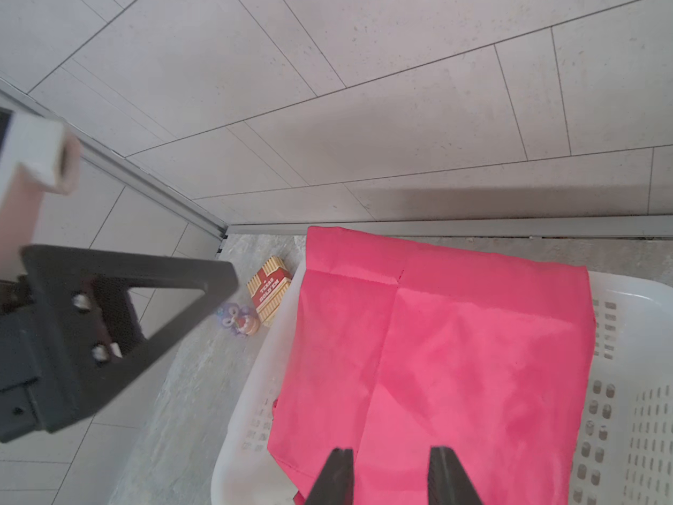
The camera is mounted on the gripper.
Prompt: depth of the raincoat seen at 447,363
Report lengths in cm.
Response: roughly 26.3 cm

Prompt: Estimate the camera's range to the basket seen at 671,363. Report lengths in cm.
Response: roughly 19.0 cm

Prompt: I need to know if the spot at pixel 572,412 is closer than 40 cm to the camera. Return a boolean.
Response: true

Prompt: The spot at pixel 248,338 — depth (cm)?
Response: roughly 61.4 cm

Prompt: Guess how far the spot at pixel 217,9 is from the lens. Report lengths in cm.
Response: roughly 30.3 cm

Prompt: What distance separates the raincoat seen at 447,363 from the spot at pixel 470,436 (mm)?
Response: roughly 49 mm

